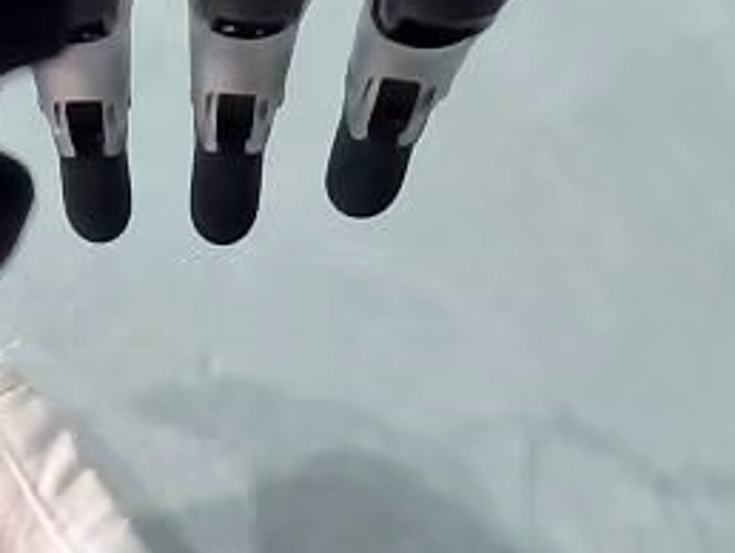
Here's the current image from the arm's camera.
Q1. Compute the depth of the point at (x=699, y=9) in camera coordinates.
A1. ~65.8 centimetres

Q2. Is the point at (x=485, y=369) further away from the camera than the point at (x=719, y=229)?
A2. no

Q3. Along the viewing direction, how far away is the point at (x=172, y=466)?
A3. ~24.1 centimetres

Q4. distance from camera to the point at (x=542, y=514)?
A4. ~35.1 centimetres

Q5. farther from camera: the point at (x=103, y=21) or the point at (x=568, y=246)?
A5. the point at (x=568, y=246)

